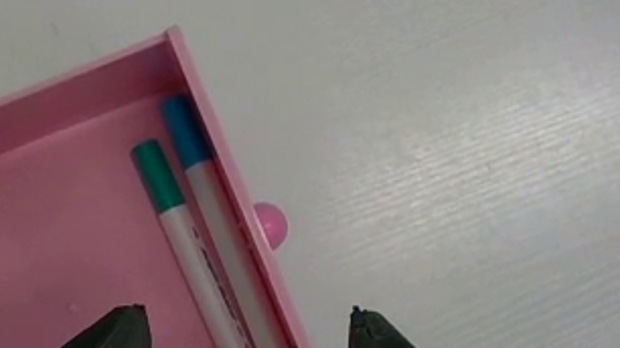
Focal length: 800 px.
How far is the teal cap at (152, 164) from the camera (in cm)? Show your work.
Actual span: about 2.9 cm
Opposite edges: (142, 142), (171, 207)
Apparent span = sqrt((171 - 142)^2 + (207 - 142)^2) = 71 px
Distance = focal length * actual span / apparent span = 800 * 2.9 / 71 = 32.7 cm
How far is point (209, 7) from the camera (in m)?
0.423
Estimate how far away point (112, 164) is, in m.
0.335
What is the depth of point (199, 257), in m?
0.328
